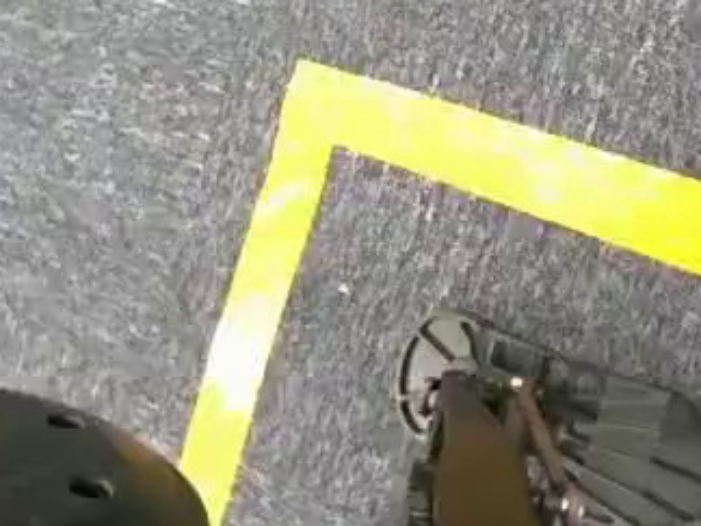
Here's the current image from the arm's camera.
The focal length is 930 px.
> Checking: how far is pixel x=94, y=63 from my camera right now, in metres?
0.926 metres or so.
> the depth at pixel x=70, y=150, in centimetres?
The depth is 94.7 centimetres.
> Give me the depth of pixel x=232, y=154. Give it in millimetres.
It's about 828 millimetres away.
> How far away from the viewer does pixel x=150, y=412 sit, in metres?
Its depth is about 0.895 metres.
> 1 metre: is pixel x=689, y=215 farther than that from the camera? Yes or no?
No.
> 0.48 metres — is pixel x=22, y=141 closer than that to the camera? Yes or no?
No.
